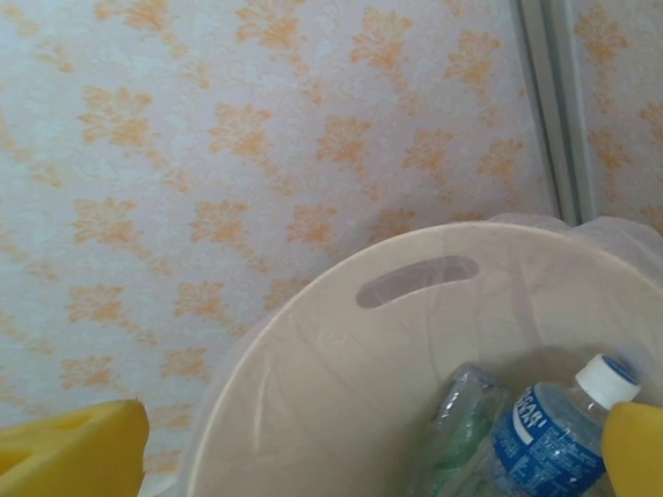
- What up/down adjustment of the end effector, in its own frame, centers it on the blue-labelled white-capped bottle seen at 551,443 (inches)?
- It's 5.6 inches down.
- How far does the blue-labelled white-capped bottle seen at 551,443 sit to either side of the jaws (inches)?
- Roughly 4.0 inches right.
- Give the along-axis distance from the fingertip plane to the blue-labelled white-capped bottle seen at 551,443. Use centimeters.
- 12.0 centimeters forward.
